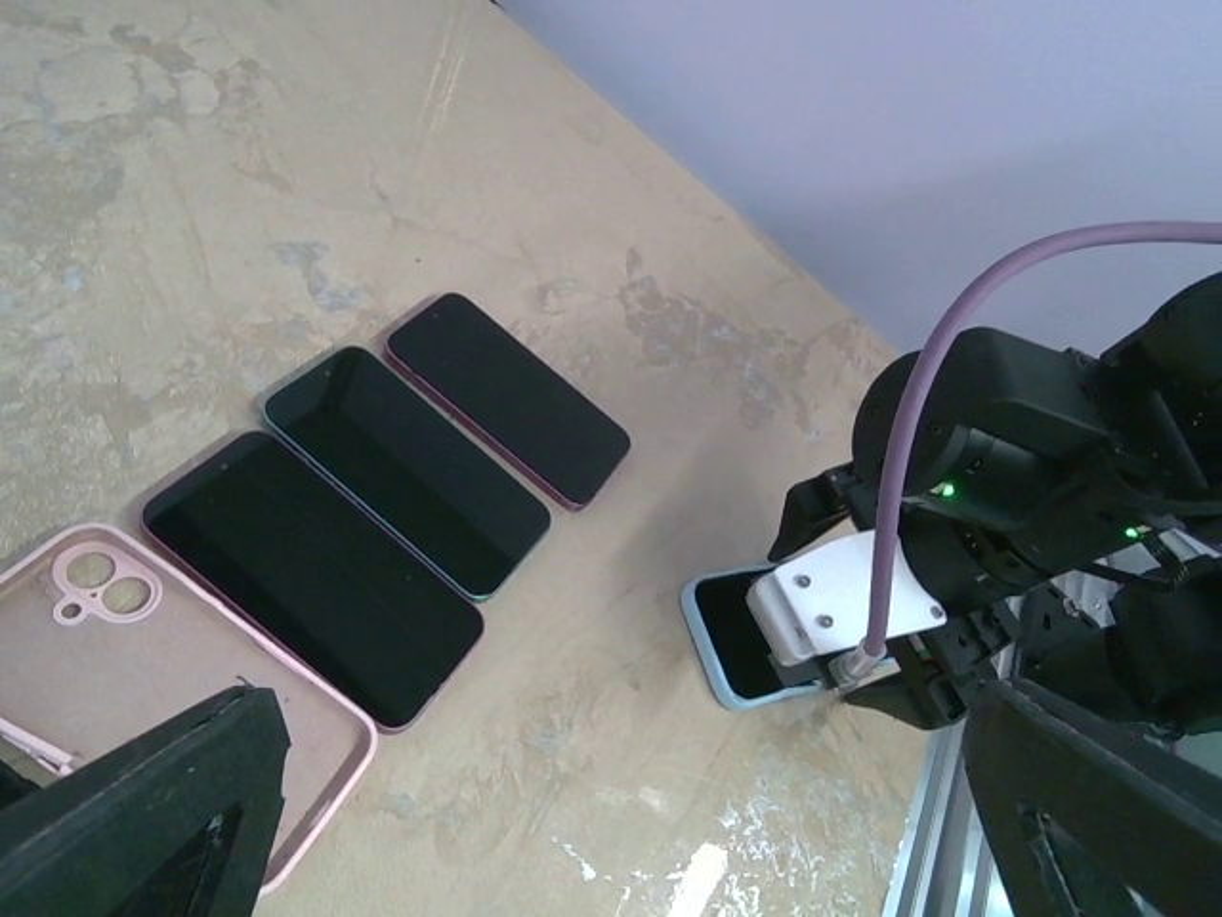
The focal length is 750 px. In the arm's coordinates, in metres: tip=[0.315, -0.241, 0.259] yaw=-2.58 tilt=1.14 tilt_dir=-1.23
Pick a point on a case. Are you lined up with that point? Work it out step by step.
Case: at (117, 644)
Spot straight below the gripper: (337, 915)
Gap right in the picture ~ -0.102 m
Gap up in the picture ~ 0.084 m
Picture right, in the arm's axes = (cos(yaw), sin(yaw)) = (cos(-2.58), sin(-2.58)) = (-0.846, -0.533)
Picture up, in the arm's axes = (-sin(yaw), cos(yaw)) = (0.533, -0.846)
Move = gap right * picture right + gap up * picture up = -0.102 * (-0.846, -0.533) + 0.084 * (0.533, -0.846) = (0.131, -0.017) m
Goal = tip + move = (0.315, -0.241) + (0.131, -0.017) = (0.446, -0.258) m
Distance to move = sqrt(0.131**2 + (-0.017)**2) = 0.132 m
Lined up (within 0.02 m)? 0.132 >= 0.02, so no
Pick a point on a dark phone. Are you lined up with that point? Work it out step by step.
Dark phone: at (252, 520)
Spot straight below the gripper: (337, 915)
Gap right in the picture ~ -0.070 m
Gap up in the picture ~ 0.146 m
Picture right, in the arm's axes = (cos(yaw), sin(yaw)) = (cos(-2.58), sin(-2.58)) = (-0.846, -0.533)
Picture up, in the arm's axes = (-sin(yaw), cos(yaw)) = (0.533, -0.846)
Move = gap right * picture right + gap up * picture up = -0.070 * (-0.846, -0.533) + 0.146 * (0.533, -0.846) = (0.137, -0.086) m
Goal = tip + move = (0.315, -0.241) + (0.137, -0.086) = (0.452, -0.327) m
Distance to move = sqrt(0.137**2 + (-0.086)**2) = 0.162 m
Lined up (within 0.02 m)? 0.162 >= 0.02, so no
